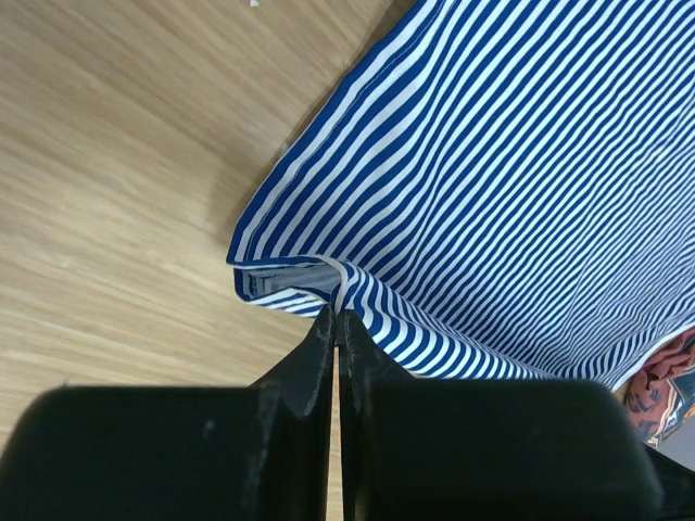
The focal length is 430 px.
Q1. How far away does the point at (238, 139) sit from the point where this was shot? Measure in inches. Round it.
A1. 7 in.

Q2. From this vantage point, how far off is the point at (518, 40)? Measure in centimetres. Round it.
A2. 22 cm.

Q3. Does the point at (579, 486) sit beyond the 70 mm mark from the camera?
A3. No.

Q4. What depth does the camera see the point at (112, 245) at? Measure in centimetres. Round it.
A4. 18 cm.

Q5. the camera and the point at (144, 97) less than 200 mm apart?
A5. Yes.

